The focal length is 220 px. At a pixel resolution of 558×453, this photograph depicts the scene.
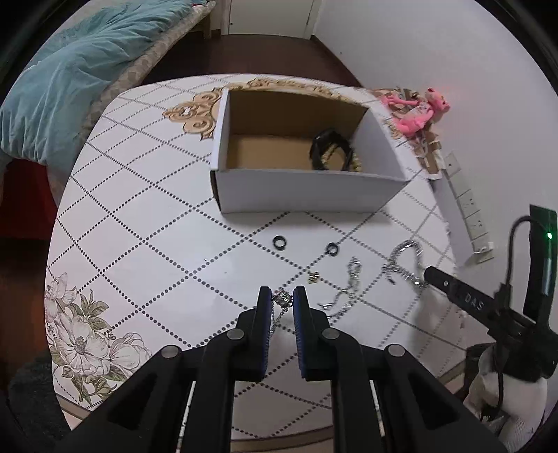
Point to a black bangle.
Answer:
(329,149)

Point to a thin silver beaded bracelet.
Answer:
[281, 299]

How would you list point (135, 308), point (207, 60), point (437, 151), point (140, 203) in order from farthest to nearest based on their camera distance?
point (207, 60) → point (437, 151) → point (140, 203) → point (135, 308)

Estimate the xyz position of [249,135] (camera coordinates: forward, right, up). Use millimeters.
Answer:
(246, -39, 128)

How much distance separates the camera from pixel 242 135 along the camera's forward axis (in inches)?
9.64

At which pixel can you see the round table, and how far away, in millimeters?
(139, 244), 179 millimeters

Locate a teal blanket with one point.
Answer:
(63, 77)

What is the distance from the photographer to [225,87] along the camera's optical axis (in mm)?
287

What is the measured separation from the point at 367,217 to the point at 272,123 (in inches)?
6.27

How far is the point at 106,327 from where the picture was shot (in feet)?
0.466

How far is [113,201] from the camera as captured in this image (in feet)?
0.618

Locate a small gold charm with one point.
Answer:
[313, 275]

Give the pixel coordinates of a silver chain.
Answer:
[354,269]

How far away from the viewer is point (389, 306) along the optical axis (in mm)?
199

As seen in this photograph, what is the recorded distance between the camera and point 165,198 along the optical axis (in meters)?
0.201

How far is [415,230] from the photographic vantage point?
24.1cm

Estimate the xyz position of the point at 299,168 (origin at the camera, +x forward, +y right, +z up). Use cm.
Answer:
(23.9, 2.1, 7.9)

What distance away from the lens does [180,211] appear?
199 millimetres

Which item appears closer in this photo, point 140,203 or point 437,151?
point 140,203

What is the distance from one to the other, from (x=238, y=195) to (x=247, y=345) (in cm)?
13.3

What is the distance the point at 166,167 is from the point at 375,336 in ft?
0.965

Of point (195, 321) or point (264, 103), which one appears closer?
point (195, 321)

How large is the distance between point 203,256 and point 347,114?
0.233 metres
